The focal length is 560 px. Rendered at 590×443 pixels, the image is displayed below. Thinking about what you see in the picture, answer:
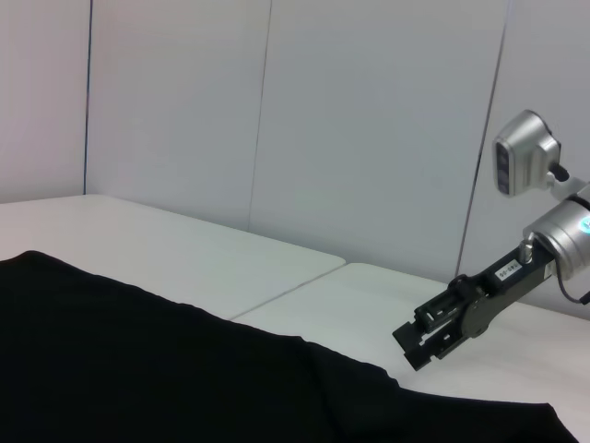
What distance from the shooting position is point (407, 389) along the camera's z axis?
483 millimetres

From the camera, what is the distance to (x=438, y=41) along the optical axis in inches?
32.66

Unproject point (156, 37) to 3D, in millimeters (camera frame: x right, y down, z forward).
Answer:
(-245, -347, 1048)

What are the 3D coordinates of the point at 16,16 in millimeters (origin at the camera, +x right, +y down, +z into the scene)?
(-458, -350, 952)

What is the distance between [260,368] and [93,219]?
1.942 ft

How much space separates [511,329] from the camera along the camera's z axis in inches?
27.56

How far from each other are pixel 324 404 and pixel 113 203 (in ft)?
2.585

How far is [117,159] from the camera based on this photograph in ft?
3.732

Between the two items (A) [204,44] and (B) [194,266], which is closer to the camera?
(B) [194,266]

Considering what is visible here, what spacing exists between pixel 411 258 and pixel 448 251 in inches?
2.32

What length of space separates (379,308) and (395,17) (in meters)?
0.443

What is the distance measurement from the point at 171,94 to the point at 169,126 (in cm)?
6.0

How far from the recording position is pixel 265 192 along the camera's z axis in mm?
1001

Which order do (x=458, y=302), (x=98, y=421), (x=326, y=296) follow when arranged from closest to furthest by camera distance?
(x=98, y=421) → (x=458, y=302) → (x=326, y=296)

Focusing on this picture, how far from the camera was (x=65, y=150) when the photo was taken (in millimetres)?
1110

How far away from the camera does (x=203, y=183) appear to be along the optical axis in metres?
1.058

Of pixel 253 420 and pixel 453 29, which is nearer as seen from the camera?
pixel 253 420

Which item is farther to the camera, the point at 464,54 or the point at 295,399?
the point at 464,54

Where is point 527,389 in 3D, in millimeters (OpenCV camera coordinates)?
(230, 158, 546)

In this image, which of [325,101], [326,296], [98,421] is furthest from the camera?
[325,101]

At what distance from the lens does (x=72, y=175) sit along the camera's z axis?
1.138 meters

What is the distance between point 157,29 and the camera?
1.044 m

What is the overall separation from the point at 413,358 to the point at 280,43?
2.024 ft
